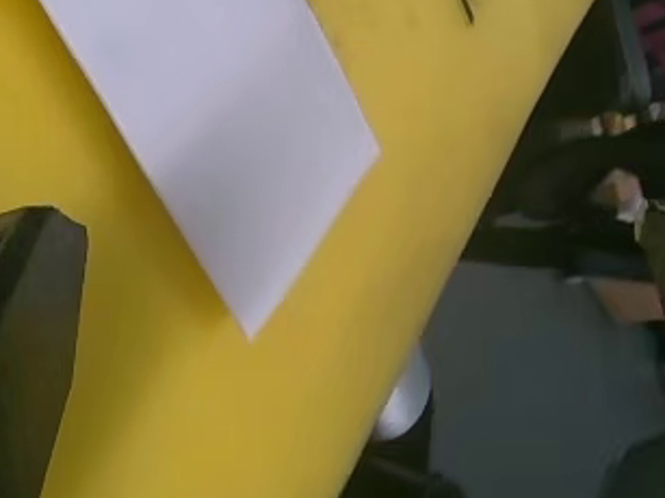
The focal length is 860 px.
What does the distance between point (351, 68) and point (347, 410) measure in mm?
83

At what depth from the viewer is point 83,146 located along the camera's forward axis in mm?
139

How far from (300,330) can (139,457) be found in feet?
0.164

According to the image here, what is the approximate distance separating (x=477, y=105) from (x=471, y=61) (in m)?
0.014

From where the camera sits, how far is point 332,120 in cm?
19.0

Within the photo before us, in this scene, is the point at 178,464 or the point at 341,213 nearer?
the point at 178,464

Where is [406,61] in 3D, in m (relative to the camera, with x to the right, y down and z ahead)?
(0.020, -0.052, 0.235)

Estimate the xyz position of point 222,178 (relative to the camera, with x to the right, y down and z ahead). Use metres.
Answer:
(-0.020, -0.013, 0.156)

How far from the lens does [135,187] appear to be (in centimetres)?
14.7

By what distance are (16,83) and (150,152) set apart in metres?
0.024

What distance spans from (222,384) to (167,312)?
0.019m

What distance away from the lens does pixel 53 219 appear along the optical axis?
9.0 cm

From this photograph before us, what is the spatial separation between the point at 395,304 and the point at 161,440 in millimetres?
82

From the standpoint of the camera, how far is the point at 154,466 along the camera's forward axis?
0.143m

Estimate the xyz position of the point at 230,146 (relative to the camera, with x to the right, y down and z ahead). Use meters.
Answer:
(-0.019, -0.019, 0.159)

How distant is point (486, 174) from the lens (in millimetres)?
264

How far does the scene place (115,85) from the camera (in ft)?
0.450

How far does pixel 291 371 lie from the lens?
0.581 feet

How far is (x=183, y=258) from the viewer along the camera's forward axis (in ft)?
0.506
